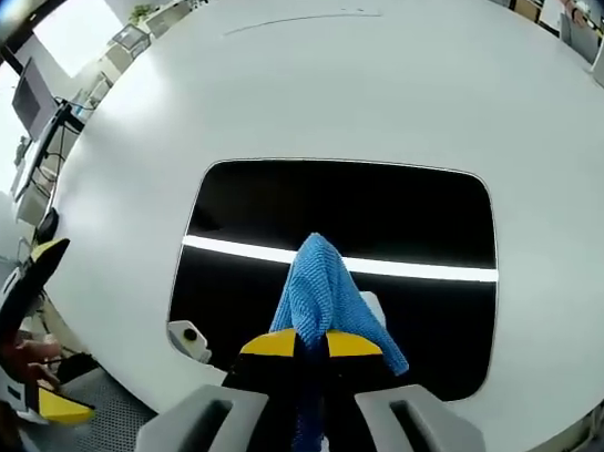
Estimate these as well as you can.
Question: Estimate the distance between the camera and the point at column 385, row 315. Answer in a sentence.
Answer: Relative to the camera, the point at column 385, row 315 sits at a depth of 0.122 m.

Question: Give me the range from the camera to the blue cleaning cloth at column 318, row 289. Answer in a sentence.
Answer: The picture puts the blue cleaning cloth at column 318, row 289 at a depth of 0.106 m.

Question: How far away does the white bench at column 374, row 79 sit from the point where this was shot? Answer in a sentence.
Answer: The range from the camera to the white bench at column 374, row 79 is 0.195 m.

Question: What distance is the point at column 115, row 170 from the camera at? Answer in a sentence.
Answer: Seen from the camera, the point at column 115, row 170 lies at a depth of 0.240 m.

